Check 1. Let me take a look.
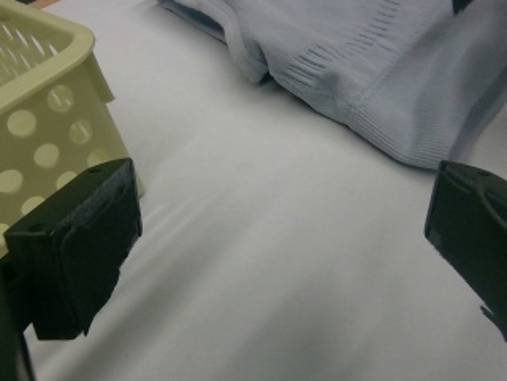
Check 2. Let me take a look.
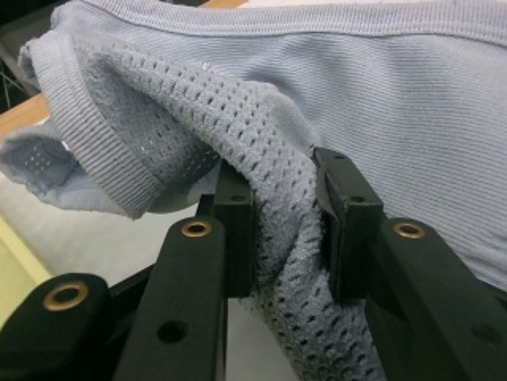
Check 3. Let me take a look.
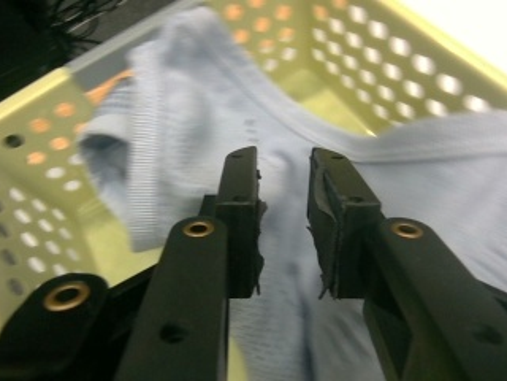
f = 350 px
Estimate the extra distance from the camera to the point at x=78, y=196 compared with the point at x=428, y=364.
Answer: around 6.7 inches
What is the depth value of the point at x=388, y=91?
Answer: around 7.2 inches
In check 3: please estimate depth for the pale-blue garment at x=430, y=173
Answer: around 5.4 inches
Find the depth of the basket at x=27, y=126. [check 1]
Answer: around 4.6 inches
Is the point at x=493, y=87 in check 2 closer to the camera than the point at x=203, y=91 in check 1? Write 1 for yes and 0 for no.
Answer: 1
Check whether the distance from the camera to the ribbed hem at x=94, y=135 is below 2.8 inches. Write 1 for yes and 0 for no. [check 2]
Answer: 0
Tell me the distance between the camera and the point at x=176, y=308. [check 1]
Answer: around 5.5 inches
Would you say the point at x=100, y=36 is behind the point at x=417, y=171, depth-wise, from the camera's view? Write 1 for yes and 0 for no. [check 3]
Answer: 1
